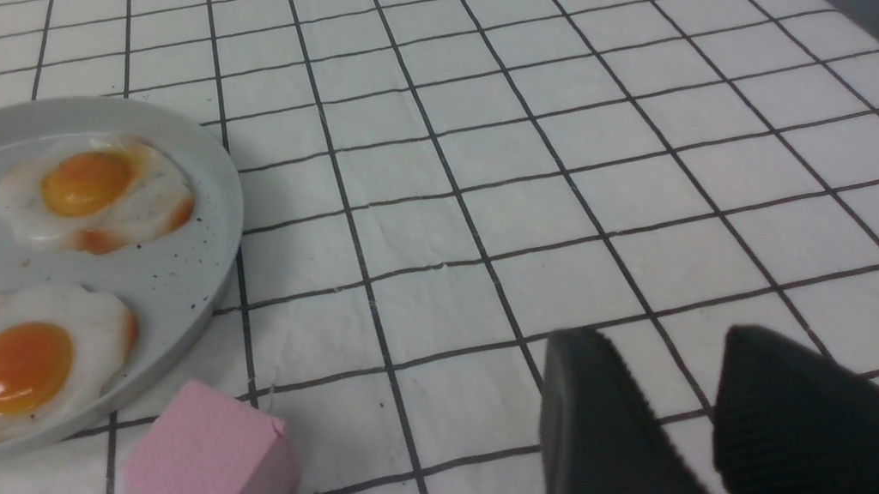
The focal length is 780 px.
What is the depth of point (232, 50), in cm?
43.1
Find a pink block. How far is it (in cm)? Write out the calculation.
Location: (214, 437)
Edges: (143, 437), (287, 437)
Apparent size = 287 - 143 = 144 px
Real size ≈ 4.1 cm
Depth = focal length × real size / apparent size = 780 × 4.1 / 144 = 22.2 cm
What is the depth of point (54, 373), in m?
0.27
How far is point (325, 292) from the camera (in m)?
0.30
